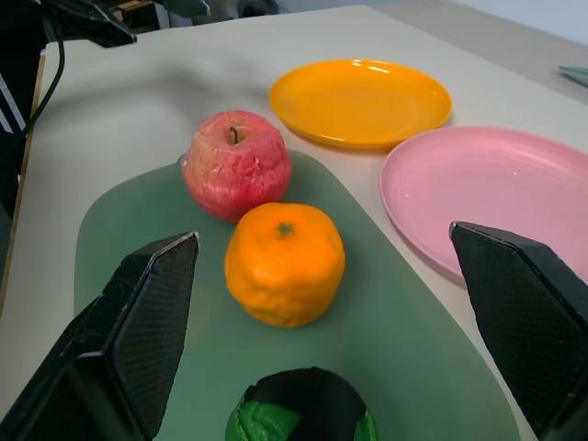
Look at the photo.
### Give me the range from the camera to the spot at pixel (568, 41). A rough figure will do. Spell it out.
Fifty-seven centimetres

### What's farther from the viewpoint: the spot at pixel (501, 202) or the spot at pixel (348, 371)?
The spot at pixel (501, 202)

### Say whether the spot at pixel (402, 214) is located less than 51 centimetres from the camera that shot this. (Y/N)
Y

